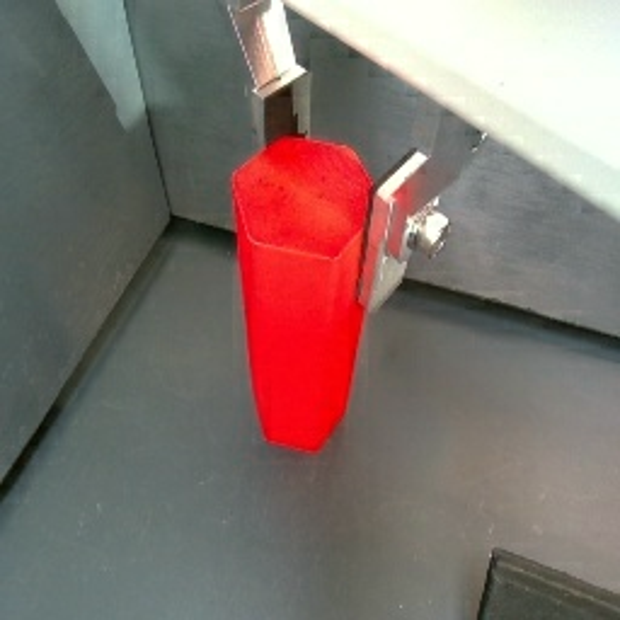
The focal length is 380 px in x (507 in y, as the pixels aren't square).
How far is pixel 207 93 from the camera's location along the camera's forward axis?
10.11 inches

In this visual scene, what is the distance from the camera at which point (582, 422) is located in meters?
0.195

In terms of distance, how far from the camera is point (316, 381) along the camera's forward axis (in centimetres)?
15.5

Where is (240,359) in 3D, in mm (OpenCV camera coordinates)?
(-35, 20, 216)

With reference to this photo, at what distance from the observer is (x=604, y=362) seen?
0.703ft

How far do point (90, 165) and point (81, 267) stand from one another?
50 millimetres

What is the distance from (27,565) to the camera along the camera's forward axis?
16.2 cm

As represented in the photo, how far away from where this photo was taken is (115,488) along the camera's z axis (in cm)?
17.9

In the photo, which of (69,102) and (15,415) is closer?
(15,415)

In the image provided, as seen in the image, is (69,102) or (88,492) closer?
(88,492)

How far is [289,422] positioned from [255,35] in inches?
4.72

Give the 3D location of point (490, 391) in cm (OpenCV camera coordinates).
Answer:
(10.2, 3.2, 20.5)

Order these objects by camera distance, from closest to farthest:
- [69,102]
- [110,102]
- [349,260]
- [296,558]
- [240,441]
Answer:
[349,260]
[296,558]
[240,441]
[69,102]
[110,102]

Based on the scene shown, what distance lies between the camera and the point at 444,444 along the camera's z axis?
189 millimetres

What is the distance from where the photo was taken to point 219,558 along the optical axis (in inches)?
6.43

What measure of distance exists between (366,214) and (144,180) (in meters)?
0.190

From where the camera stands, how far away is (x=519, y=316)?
0.231 m

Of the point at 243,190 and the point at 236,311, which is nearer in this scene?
the point at 243,190

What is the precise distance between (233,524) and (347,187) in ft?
0.396

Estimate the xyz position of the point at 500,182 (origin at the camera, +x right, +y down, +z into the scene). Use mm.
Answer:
(115, -57, 220)

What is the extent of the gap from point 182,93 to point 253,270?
18.1 centimetres

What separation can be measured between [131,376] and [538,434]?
0.217 metres

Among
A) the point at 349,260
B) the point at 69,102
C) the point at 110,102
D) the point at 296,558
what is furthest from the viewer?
the point at 110,102
